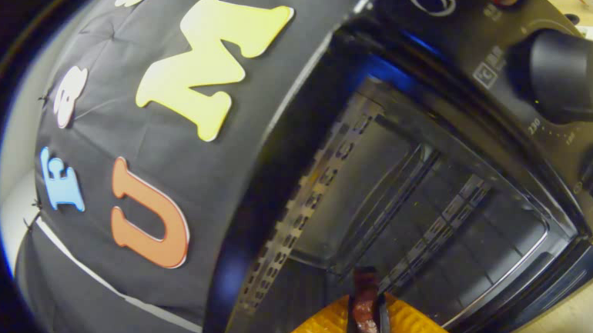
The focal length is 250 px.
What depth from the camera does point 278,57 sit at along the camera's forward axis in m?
0.456

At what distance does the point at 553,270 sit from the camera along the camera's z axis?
0.069m

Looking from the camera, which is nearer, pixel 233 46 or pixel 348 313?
pixel 348 313

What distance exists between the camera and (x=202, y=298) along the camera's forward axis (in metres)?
0.655

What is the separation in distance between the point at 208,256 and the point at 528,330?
67.3cm

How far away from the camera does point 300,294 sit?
0.832 feet

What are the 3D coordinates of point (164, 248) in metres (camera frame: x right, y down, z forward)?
(-0.411, 0.244, 0.618)

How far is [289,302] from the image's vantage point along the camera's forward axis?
23.3 cm

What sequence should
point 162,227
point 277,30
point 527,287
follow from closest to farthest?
point 527,287
point 277,30
point 162,227

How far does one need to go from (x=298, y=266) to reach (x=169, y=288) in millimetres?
670

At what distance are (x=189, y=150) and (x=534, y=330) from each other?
642 millimetres

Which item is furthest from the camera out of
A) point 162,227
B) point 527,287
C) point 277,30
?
point 162,227

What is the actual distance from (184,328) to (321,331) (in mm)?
1008

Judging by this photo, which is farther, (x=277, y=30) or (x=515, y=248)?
(x=277, y=30)

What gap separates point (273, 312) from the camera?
0.209m

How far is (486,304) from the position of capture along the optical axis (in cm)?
9.7

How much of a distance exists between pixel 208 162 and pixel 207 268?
33.3 centimetres

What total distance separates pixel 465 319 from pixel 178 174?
0.612 metres

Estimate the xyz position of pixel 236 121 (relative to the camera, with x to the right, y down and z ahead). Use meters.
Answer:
(-0.131, -0.110, 0.504)

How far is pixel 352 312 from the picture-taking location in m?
0.102

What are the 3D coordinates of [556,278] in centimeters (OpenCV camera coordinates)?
(14.3, 7.1, 6.5)

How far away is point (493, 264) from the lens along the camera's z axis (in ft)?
0.358

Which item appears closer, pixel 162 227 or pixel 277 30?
pixel 277 30
